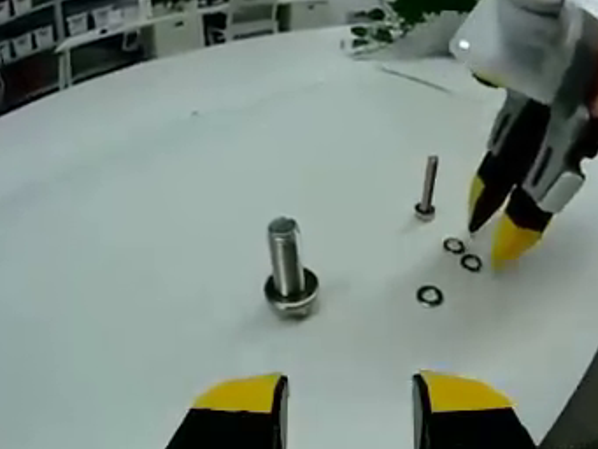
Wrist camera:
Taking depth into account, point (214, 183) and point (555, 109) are 32.6 cm apart.
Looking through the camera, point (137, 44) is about 423.2 cm away.
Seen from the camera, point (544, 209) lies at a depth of 20.2 cm.
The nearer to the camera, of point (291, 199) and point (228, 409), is point (228, 409).
